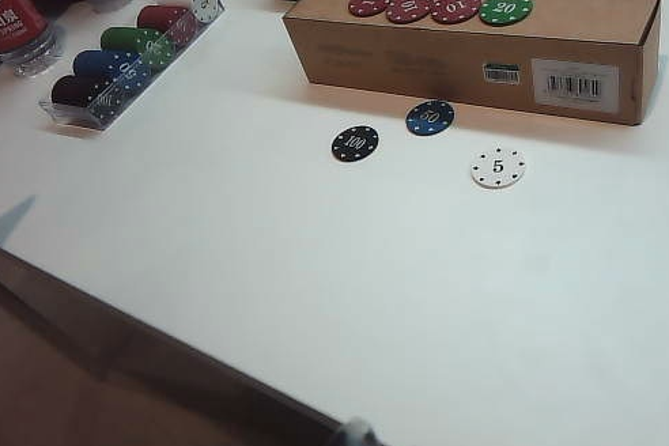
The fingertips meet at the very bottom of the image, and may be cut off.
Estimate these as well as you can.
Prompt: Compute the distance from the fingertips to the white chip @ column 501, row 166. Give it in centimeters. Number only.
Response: 35.1

